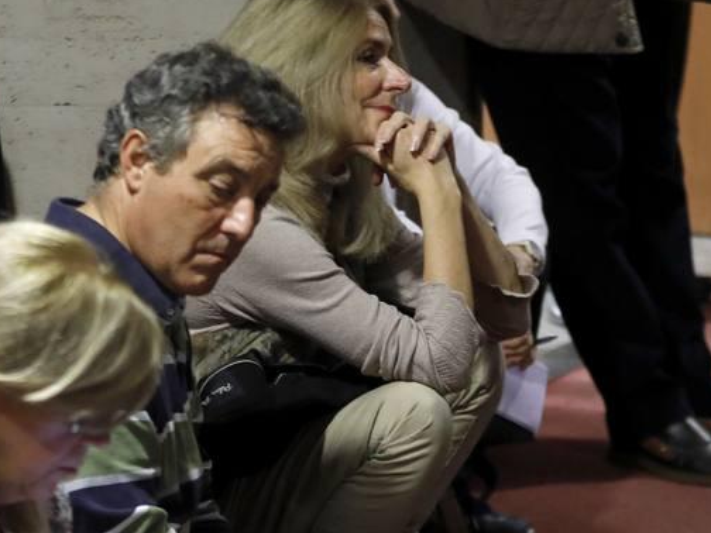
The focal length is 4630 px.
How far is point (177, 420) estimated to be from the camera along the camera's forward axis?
15.0ft

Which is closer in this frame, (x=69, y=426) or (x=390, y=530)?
(x=69, y=426)

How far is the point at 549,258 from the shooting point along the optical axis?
804 cm

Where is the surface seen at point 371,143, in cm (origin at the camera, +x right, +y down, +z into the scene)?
(2, -15, 573)

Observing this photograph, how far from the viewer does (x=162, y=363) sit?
4080mm

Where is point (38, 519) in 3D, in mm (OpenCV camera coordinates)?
(-255, 204, 3715)

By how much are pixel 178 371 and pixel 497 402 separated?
5.80 ft

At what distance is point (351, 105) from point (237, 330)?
0.31m

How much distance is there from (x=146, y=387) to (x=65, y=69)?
433 cm

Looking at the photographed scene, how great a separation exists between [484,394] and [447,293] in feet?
1.50

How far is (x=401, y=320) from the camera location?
573cm

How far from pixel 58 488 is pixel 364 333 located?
1.88 meters

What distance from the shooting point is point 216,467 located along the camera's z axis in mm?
5631

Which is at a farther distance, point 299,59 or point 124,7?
point 124,7

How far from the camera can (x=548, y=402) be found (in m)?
9.23

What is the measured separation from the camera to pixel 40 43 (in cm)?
786

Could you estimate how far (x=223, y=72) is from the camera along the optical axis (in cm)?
463

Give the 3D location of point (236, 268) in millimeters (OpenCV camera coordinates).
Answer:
(-145, 3, 5626)

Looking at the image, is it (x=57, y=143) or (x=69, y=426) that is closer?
(x=69, y=426)

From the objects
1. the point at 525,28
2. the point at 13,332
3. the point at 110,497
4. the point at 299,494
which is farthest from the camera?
the point at 525,28

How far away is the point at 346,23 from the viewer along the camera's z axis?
5704mm

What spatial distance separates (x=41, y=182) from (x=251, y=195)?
3.35m

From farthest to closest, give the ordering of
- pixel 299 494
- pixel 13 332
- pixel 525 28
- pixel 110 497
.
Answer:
pixel 525 28, pixel 299 494, pixel 110 497, pixel 13 332
